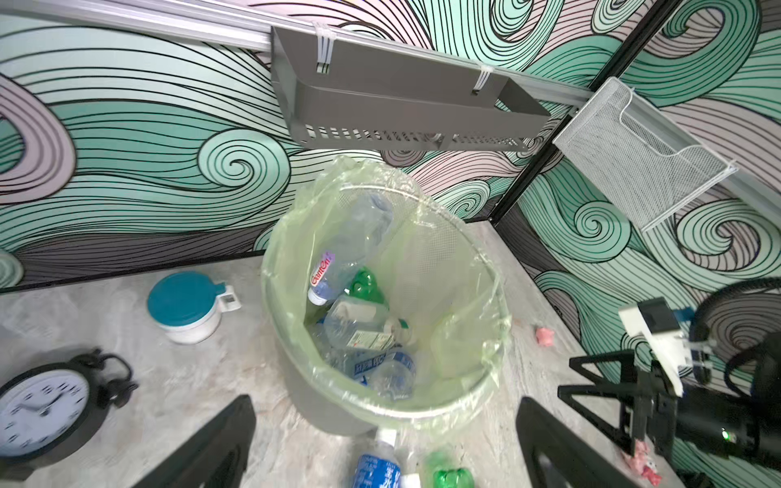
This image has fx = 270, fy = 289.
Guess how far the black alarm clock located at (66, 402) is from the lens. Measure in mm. Along the camera's viewing axis, the black alarm clock located at (66, 402) is 344 mm out.
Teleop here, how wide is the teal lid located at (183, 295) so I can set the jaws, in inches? The teal lid located at (183, 295) has a width of 3.3 in.
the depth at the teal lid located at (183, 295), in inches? The teal lid located at (183, 295) appears at a camera distance of 16.0 in.
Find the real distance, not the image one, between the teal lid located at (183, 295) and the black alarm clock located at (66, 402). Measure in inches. The segment joining the teal lid located at (183, 295) and the black alarm clock located at (66, 402) has a length of 6.6 in.
